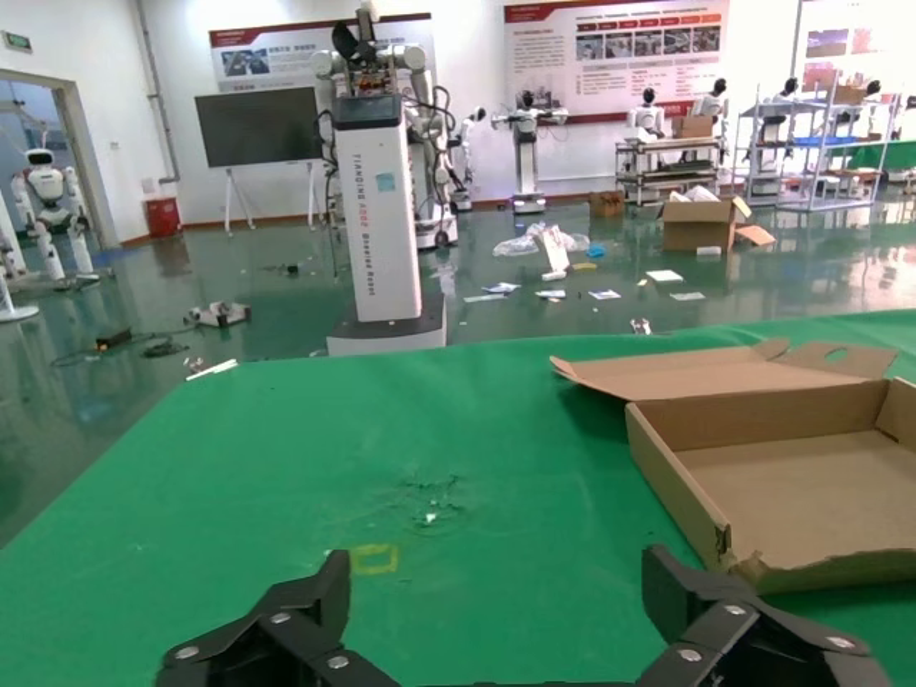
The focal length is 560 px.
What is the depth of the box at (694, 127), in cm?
528.4
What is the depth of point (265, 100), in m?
5.992
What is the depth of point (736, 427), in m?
0.520
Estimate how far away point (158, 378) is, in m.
2.924
